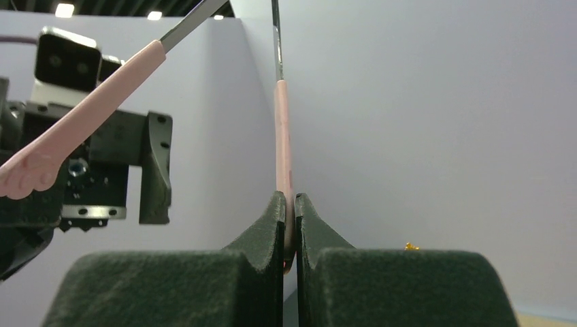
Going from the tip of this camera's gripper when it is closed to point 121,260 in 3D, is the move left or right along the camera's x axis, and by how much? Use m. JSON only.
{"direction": "left", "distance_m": 0.018}

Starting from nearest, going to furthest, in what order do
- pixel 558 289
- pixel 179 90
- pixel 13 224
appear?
pixel 13 224 < pixel 558 289 < pixel 179 90

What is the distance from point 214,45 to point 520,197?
86.5cm

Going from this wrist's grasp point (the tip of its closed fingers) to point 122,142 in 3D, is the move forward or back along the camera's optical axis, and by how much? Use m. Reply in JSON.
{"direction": "forward", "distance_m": 0.104}

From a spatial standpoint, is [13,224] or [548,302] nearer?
[13,224]

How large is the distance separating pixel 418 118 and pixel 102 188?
65.3 centimetres

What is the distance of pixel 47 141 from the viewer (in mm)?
129

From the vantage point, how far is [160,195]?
0.677 ft

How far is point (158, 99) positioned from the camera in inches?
29.38

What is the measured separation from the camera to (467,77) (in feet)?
1.979

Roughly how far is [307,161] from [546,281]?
0.656 metres

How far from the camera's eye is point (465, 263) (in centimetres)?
3.4

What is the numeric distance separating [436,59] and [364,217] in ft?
1.519

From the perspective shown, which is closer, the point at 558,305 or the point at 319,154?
the point at 558,305

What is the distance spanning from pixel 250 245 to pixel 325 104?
32.18 inches

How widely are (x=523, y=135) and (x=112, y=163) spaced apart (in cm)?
67.8

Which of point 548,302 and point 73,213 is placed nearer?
point 73,213

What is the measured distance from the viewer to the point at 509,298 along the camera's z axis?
65.5cm

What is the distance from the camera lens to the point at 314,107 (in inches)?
35.36

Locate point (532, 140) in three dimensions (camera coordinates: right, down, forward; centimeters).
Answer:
(45.4, -5.3, 55.6)

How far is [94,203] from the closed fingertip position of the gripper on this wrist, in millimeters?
185

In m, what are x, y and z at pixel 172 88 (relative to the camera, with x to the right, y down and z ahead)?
(-0.320, -0.211, 0.774)

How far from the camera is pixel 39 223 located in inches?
8.00

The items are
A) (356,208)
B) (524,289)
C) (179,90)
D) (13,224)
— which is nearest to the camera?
(13,224)

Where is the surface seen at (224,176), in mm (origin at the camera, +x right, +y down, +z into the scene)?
(-198, 22, 845)

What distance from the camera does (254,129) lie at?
3.085ft

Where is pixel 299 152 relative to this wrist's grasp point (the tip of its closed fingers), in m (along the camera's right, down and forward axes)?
(0.018, -0.067, 0.843)
